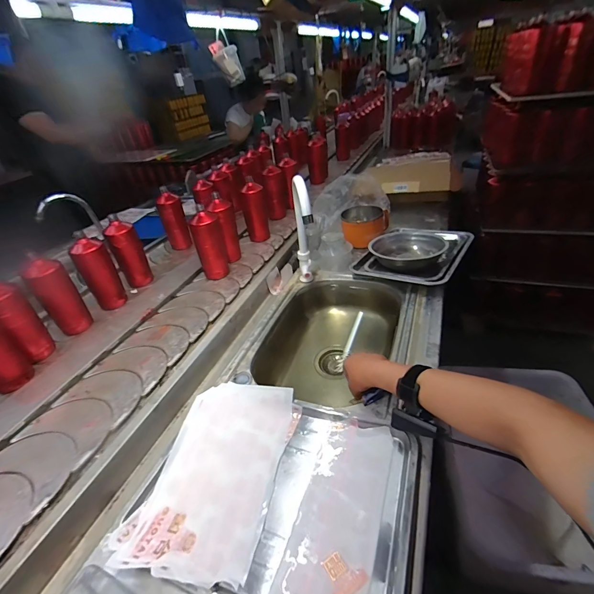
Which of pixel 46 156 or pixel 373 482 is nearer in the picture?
pixel 373 482

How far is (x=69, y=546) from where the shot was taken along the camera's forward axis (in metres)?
0.477

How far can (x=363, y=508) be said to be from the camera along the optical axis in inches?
17.47

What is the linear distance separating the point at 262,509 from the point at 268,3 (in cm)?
91.8

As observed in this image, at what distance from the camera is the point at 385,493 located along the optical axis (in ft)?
1.484

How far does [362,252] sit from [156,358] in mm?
658

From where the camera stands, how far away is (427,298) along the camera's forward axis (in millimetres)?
797

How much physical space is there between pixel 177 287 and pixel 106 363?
0.977 ft

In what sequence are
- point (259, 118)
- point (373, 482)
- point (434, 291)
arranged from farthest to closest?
point (259, 118)
point (434, 291)
point (373, 482)

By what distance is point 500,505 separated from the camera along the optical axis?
101.4cm

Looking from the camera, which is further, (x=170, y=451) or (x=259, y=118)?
(x=259, y=118)

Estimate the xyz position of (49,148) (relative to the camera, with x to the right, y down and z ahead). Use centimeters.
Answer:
(-157.4, -94.6, 207.8)

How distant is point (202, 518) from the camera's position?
0.466m

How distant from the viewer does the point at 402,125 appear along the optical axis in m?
1.990

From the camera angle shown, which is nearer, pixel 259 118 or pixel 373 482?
pixel 373 482

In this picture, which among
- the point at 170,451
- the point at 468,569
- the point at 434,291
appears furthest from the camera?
the point at 468,569

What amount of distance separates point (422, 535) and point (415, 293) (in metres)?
0.530

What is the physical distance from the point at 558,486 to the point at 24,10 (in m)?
1.403

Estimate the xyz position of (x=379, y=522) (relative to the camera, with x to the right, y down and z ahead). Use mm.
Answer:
(108, 293, 425)

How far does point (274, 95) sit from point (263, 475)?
2.241m

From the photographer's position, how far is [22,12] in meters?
0.831

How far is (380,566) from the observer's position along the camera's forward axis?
38.8 cm

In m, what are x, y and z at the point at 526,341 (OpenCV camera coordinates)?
(1.166, 0.225, 1.656)
